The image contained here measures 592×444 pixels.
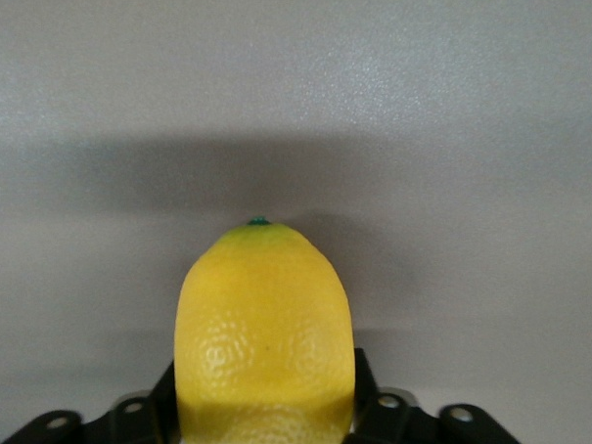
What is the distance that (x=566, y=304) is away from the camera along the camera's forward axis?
0.507 feet

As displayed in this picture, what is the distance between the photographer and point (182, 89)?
0.455ft

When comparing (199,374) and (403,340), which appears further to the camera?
(403,340)

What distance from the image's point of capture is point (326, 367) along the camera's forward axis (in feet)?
0.355

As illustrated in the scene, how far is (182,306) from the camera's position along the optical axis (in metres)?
0.120

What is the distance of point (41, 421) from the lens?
10.2 centimetres

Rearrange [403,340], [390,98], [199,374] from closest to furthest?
[199,374]
[390,98]
[403,340]

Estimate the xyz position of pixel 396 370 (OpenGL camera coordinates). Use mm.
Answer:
(44, -65, -164)

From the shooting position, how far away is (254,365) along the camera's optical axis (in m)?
0.103

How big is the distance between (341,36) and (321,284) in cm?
8.6

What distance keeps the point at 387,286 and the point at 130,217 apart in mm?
108

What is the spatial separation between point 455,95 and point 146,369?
17.1cm

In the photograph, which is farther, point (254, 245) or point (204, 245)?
point (204, 245)

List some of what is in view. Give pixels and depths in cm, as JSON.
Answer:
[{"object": "yellow lemon", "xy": [264, 333], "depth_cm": 10.5}]

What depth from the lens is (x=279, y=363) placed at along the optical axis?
10.3 centimetres

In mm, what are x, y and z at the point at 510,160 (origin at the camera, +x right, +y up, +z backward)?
(80, 23, -141)

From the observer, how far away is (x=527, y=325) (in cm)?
15.7

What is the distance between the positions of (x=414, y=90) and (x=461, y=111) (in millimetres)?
19
